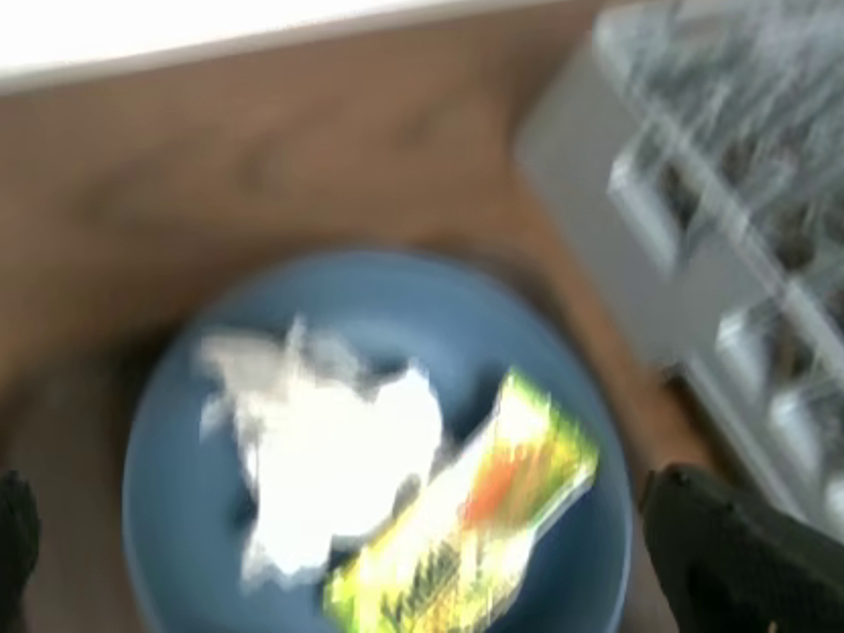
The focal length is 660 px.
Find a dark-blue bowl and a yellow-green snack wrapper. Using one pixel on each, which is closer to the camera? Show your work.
Dark-blue bowl: at (409, 306), depth: about 31.7 cm
Yellow-green snack wrapper: at (428, 581), depth: about 27.2 cm
Comparison: 27.2 < 31.7
Closer: yellow-green snack wrapper
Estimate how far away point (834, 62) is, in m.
0.454
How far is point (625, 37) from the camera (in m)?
0.354
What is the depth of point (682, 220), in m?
0.318
